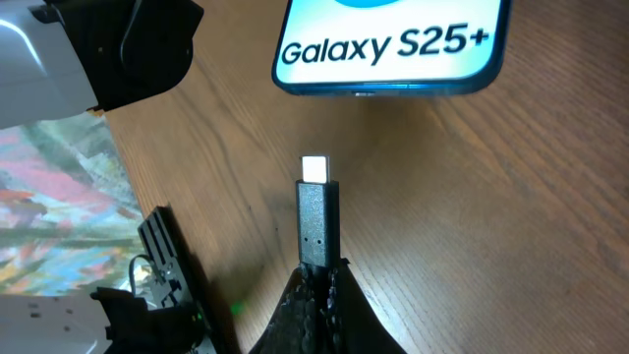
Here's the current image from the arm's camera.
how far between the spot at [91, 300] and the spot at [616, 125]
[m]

0.513 metres

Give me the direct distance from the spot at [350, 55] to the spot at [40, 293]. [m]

1.406 metres

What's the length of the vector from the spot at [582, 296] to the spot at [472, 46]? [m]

0.290 metres

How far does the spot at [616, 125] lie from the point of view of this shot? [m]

0.277 metres

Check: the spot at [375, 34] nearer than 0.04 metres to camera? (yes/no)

no

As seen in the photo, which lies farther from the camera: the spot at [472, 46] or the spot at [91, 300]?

the spot at [91, 300]

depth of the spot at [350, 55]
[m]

0.102 metres

